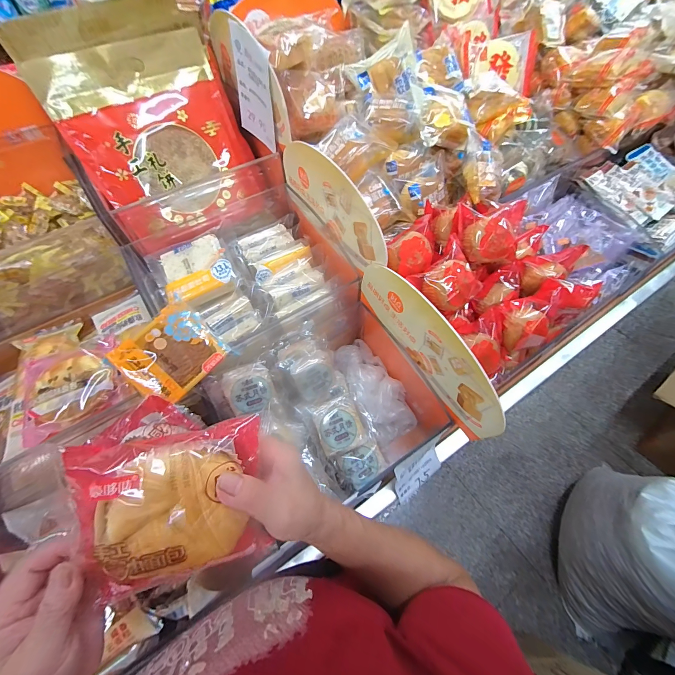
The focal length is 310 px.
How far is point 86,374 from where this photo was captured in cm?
42.9

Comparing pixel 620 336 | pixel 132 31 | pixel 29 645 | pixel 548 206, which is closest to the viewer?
pixel 29 645

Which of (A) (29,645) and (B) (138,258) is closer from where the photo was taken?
(A) (29,645)

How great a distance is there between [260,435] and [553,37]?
961 mm

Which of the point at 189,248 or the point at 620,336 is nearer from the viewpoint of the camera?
the point at 189,248

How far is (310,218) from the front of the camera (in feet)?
1.863

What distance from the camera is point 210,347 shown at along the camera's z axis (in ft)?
1.368

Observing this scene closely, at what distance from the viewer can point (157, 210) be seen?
544 mm

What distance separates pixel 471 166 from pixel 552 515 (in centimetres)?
128.3

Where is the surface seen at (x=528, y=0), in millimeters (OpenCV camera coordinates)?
(398, -703, 647)

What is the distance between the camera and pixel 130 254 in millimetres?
496

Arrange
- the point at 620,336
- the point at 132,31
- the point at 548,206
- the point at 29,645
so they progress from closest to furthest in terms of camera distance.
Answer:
the point at 29,645
the point at 132,31
the point at 548,206
the point at 620,336

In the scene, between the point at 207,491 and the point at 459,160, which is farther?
the point at 459,160

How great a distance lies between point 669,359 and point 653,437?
50.9 centimetres

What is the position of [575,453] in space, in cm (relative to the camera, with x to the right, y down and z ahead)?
(97.1, 47.2, 126.7)

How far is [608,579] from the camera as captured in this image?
2.845 ft

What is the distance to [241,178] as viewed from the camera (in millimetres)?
593

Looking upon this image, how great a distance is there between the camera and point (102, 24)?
18.99 inches

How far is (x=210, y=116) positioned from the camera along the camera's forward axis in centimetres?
54.6

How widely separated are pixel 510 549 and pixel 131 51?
164.0 cm

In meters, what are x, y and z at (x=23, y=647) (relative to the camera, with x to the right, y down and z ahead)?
(-0.207, 0.205, 0.205)

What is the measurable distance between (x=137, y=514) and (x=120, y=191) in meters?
0.530

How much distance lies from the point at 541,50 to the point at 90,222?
955 millimetres
